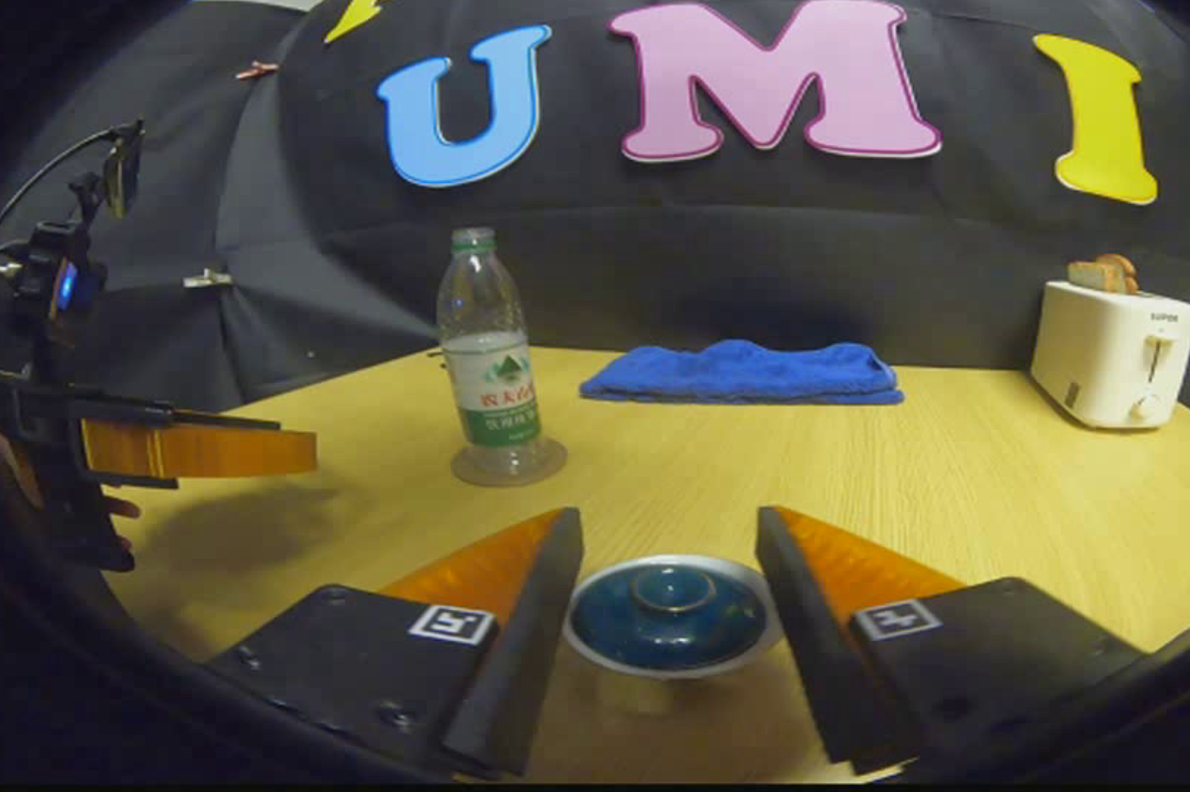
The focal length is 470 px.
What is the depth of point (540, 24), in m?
0.53
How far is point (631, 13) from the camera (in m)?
0.50
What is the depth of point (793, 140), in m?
0.50
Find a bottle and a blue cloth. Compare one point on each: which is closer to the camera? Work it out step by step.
Bottle: pixel (515, 455), depth ≈ 37.1 cm
Blue cloth: pixel (737, 370), depth ≈ 56.0 cm
Compare the depths: 37.1 < 56.0
Closer: bottle
